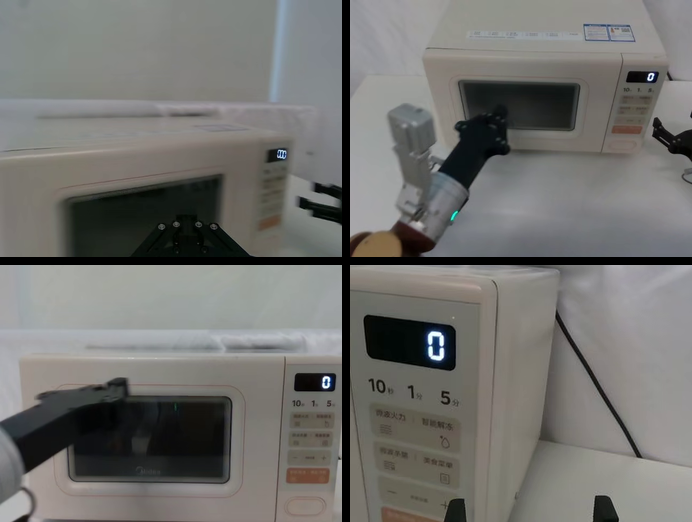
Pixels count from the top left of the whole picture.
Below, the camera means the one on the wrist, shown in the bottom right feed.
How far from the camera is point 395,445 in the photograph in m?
0.197

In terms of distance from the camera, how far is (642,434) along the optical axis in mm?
479

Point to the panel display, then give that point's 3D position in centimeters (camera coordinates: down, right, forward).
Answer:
(434, 347), at (-2.4, -4.5, 16.7)

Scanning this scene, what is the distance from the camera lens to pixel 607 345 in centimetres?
44.0

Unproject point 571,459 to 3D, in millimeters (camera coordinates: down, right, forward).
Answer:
(99, 75, 478)

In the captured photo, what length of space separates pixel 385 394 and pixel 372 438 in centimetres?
3.5

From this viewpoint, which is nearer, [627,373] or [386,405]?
[386,405]

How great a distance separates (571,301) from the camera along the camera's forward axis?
43.0 centimetres

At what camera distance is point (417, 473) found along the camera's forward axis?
201mm

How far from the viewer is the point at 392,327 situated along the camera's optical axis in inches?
6.64

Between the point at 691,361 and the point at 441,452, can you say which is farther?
the point at 691,361

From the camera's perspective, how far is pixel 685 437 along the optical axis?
46.2cm

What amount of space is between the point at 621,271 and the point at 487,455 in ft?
1.026

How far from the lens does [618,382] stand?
457 mm

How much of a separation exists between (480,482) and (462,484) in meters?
0.011

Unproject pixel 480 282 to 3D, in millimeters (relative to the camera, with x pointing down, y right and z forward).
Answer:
(-53, -19, 156)

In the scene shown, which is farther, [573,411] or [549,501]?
[573,411]

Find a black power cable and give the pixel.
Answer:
(597, 382)

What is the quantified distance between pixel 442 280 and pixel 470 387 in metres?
0.055
